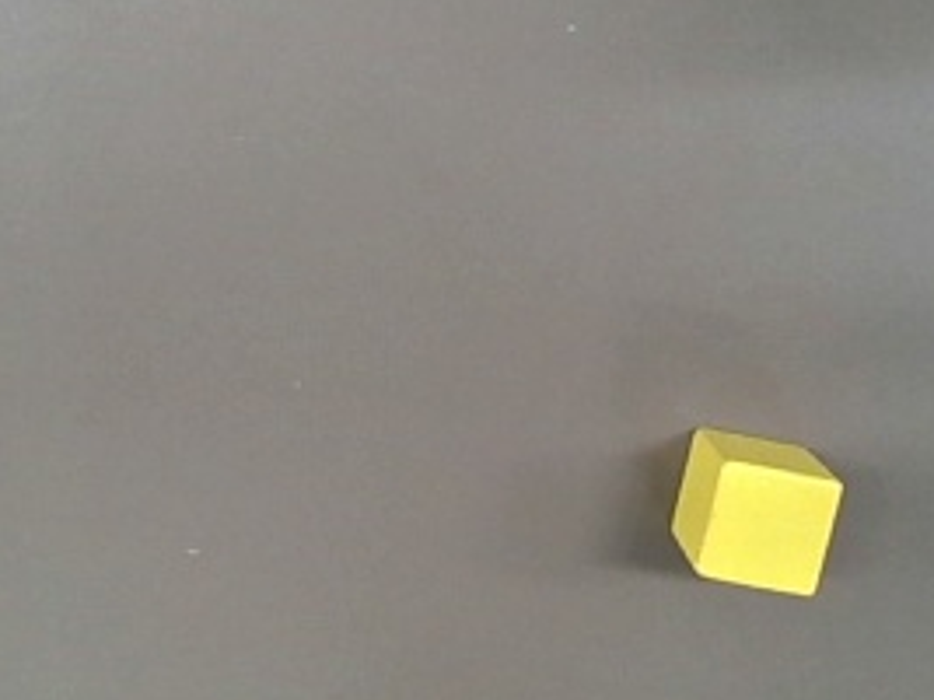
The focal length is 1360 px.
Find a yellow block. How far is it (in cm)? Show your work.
Pixel: (753, 519)
Edges: (680, 497), (831, 527)
Span in the image = √((831 - 680)² + (527 - 497)²) = 154 px
Real span ≈ 6.0 cm
Depth = focal length · real span / span in the image = 1360 · 6.0 / 154 = 53.0 cm
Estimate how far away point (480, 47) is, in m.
0.550
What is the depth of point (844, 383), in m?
0.570
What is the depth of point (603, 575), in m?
0.587
